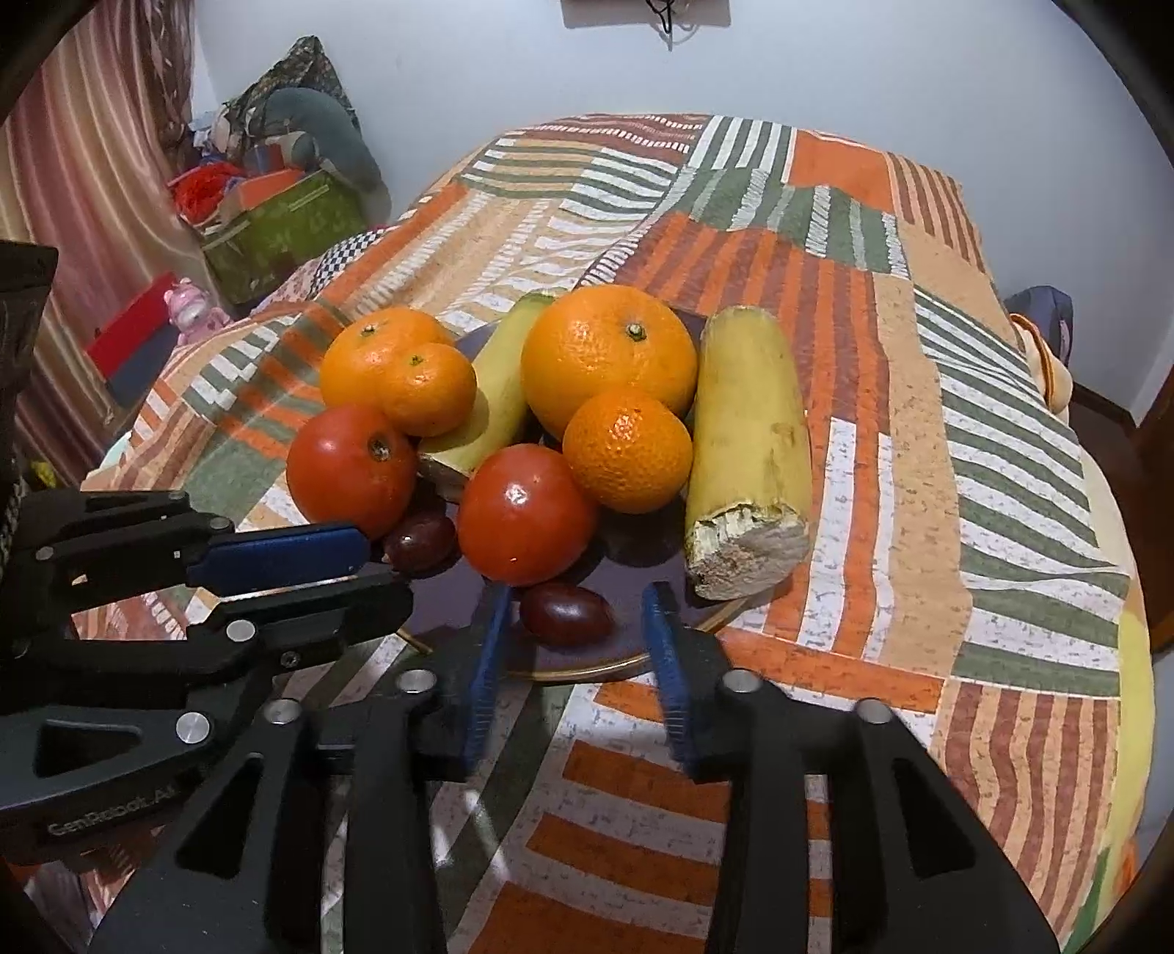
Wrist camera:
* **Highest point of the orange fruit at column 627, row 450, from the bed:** 2 inches
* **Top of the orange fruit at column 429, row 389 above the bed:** 2 inches
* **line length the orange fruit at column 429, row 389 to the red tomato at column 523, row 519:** 2 inches
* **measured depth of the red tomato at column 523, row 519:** 5 inches
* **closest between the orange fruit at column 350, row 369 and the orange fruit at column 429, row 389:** the orange fruit at column 429, row 389
